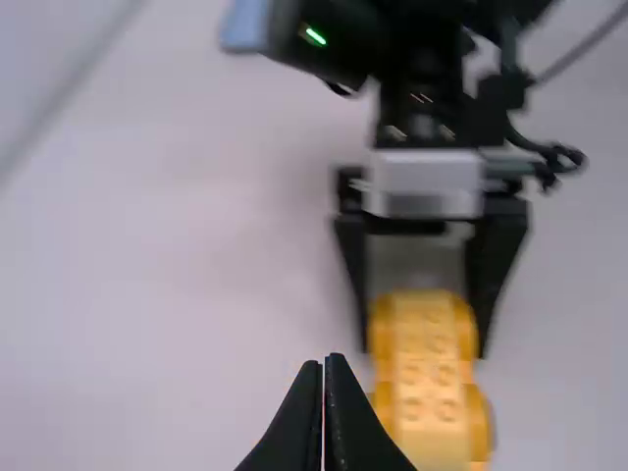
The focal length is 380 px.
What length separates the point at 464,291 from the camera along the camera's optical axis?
0.238 meters

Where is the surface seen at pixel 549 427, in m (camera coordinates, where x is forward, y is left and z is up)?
(0.192, -0.115, -0.095)

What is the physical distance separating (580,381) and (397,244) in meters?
0.128

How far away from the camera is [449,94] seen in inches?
6.89

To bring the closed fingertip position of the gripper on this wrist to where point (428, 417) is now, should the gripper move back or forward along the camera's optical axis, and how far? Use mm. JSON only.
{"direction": "forward", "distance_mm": 69}

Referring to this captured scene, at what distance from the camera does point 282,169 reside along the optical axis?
1.039 ft

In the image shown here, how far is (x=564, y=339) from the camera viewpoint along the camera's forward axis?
8.52 inches

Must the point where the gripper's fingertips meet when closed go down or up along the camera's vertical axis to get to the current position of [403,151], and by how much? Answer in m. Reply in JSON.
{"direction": "up", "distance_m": 0.065}

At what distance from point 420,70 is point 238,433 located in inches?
8.14

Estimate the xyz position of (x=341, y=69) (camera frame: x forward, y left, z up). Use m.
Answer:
(0.181, -0.009, 0.080)

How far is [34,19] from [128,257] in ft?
1.263

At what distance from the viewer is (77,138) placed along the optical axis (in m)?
0.369

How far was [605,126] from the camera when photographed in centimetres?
30.9

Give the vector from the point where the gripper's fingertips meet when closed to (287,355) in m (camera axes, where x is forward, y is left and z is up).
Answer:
(0.132, 0.021, -0.035)

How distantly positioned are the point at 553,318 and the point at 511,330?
2.7cm

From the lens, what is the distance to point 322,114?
352 mm

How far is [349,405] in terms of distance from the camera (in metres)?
0.067

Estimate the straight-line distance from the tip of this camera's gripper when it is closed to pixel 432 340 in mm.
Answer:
106

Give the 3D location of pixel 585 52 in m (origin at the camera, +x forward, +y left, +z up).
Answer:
(0.369, -0.255, 0.182)

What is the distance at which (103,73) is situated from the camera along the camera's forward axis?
435 mm

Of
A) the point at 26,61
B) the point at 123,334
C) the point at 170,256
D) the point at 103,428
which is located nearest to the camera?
the point at 103,428

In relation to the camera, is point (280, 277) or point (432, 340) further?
point (280, 277)

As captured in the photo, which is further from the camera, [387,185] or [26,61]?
[26,61]

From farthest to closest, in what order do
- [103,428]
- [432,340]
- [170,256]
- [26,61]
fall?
[26,61], [170,256], [103,428], [432,340]

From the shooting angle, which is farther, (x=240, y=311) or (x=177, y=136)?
(x=177, y=136)

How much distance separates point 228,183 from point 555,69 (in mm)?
322

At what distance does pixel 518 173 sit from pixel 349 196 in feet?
0.256
